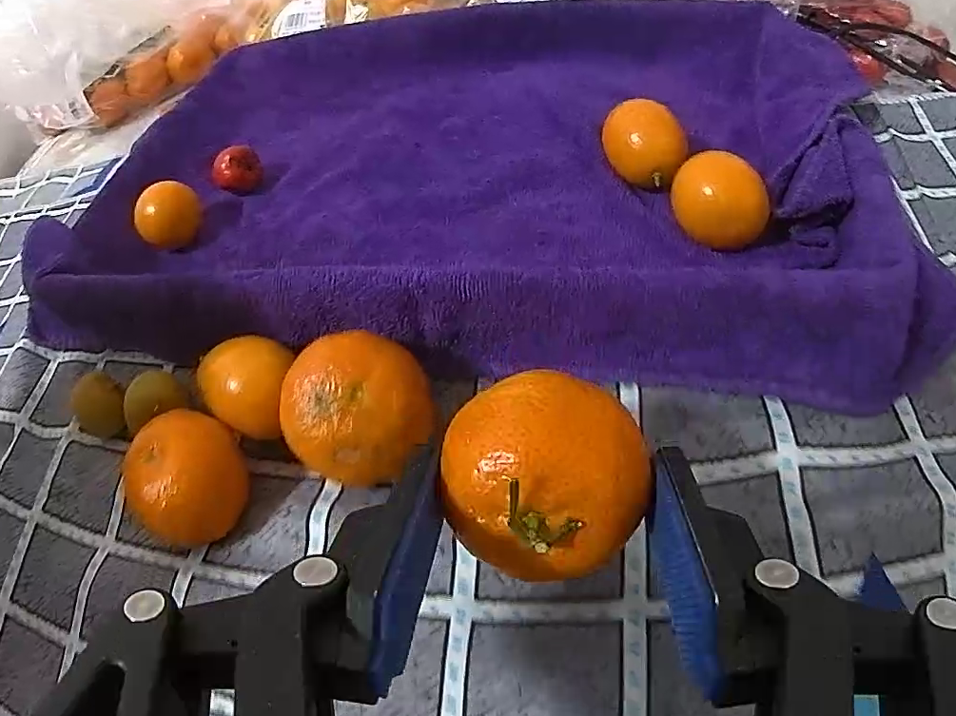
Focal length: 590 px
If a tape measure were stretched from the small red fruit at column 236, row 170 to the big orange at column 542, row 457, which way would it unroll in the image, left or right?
right

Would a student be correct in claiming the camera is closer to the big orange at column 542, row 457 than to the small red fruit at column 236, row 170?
yes

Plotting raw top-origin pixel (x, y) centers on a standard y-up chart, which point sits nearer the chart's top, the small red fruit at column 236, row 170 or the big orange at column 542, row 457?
the big orange

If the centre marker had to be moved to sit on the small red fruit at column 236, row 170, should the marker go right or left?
left

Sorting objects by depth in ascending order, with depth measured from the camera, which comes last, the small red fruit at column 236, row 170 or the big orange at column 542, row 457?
the small red fruit

